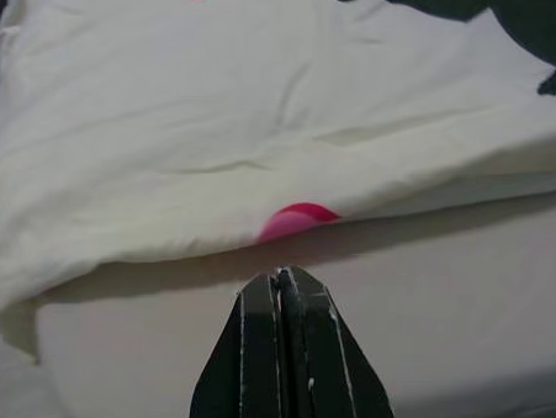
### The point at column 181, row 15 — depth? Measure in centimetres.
30.7 cm from the camera.

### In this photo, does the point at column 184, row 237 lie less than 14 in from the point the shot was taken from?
Yep.

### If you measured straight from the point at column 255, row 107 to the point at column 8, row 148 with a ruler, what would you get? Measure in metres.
It's about 0.152 m.

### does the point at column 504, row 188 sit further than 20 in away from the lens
Nope.

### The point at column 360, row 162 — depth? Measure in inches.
Approximately 9.4 in.

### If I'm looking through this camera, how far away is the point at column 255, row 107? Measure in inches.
Looks like 10.4 in.

